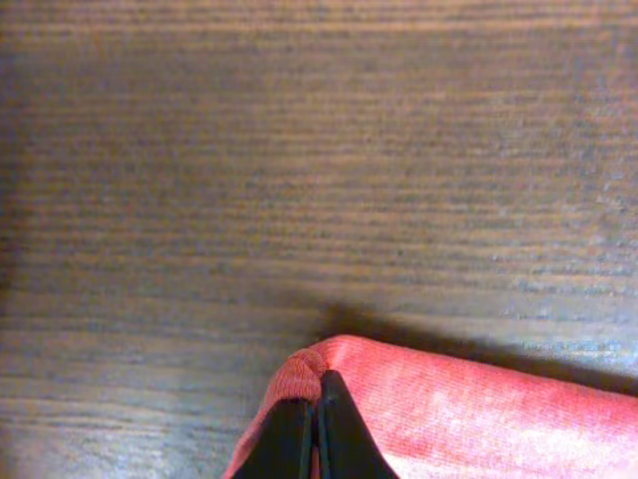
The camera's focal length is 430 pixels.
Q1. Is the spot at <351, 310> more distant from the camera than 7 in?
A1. no

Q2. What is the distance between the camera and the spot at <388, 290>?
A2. I'd estimate 4.3 in.

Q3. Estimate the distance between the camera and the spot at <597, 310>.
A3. Close to 4.1 in.

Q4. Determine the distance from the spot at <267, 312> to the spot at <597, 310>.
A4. My estimate is 3.2 in.

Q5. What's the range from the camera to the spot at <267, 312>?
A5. About 4.4 in.

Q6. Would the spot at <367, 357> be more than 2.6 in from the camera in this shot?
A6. yes

